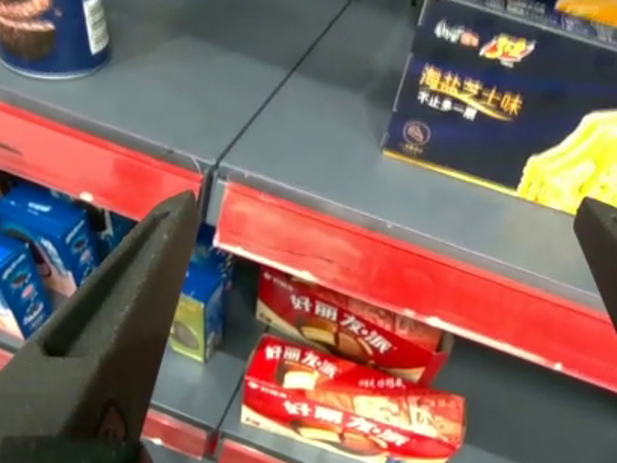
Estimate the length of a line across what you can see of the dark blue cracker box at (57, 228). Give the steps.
Physical span ≈ 7.3 cm
Edge pixels: (32, 249), (81, 210)
Span in pixels = sqrt((81 - 32)^2 + (249 - 210)^2) = 63 px
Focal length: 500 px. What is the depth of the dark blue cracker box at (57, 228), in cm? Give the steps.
Depth = focal length * physical span / span in pixels = 500 * 7.3 / 63 = 57.9 cm
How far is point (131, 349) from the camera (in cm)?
8.5
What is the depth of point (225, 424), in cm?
60.5
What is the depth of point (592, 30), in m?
0.270
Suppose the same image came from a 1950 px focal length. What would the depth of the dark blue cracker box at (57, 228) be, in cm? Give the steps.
Depth = focal length * physical span / span in pixels = 1950 * 7.3 / 63 = 226.0 cm
